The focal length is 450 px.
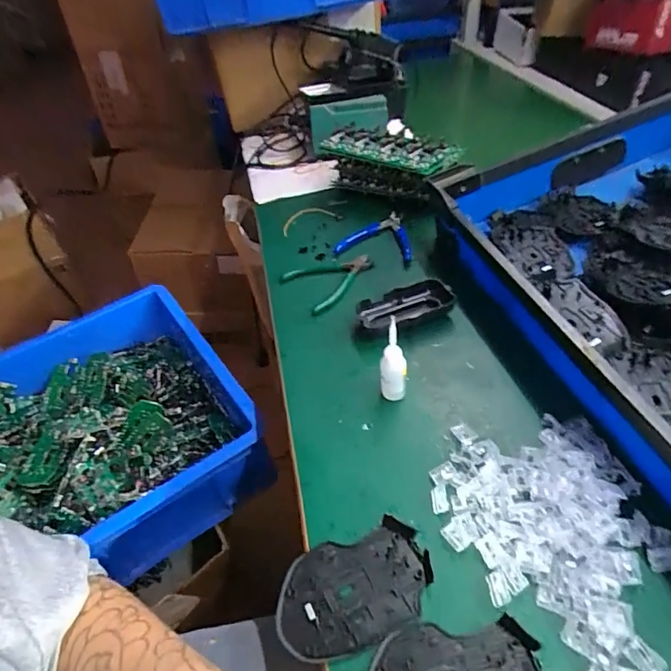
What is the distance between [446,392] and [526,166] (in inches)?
13.14

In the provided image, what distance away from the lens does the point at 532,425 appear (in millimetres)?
412

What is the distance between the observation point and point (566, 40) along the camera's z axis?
3.522ft

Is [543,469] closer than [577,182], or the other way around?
[543,469]

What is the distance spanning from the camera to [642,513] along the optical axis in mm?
344

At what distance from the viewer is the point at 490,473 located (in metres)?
0.378

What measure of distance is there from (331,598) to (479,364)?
26.5cm

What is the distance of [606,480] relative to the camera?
0.362 meters

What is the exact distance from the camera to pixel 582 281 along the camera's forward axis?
495 millimetres

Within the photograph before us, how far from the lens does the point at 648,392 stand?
400 millimetres

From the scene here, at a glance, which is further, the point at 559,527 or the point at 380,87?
the point at 380,87

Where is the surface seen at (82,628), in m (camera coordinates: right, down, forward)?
(-0.169, 0.196, 0.304)

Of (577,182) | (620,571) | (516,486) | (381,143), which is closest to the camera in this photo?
(620,571)

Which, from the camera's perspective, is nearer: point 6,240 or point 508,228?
point 508,228

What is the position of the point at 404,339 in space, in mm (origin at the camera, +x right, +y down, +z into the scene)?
(79, 5, 517)

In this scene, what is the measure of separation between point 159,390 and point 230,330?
66.4 centimetres

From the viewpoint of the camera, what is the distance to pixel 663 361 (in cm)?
41.0

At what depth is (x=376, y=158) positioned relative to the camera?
0.666 m

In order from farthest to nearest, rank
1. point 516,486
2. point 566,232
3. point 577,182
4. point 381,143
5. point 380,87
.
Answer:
point 380,87 → point 381,143 → point 577,182 → point 566,232 → point 516,486

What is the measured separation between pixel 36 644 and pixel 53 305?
1701 millimetres

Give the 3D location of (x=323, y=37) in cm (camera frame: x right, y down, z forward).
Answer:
(-2.2, -56.3, 85.7)

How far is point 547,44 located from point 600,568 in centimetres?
120.3

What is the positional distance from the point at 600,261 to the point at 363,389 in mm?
304
